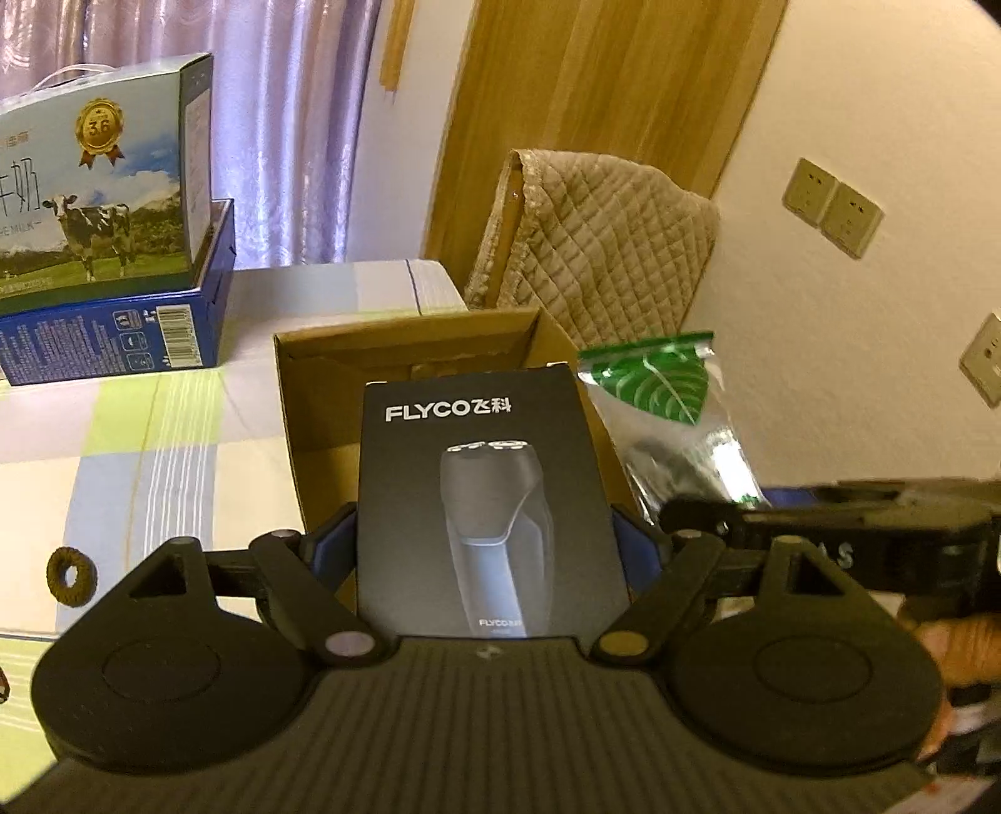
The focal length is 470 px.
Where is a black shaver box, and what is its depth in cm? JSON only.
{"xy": [482, 495], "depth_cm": 13.6}
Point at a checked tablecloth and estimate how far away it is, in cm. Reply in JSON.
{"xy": [157, 438], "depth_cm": 34.0}
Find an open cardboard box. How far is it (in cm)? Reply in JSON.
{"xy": [326, 401], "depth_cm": 34.0}
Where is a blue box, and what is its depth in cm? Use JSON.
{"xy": [119, 332], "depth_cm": 33.8}
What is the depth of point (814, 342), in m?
0.59
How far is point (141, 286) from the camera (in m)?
0.33
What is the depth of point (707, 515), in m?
0.17
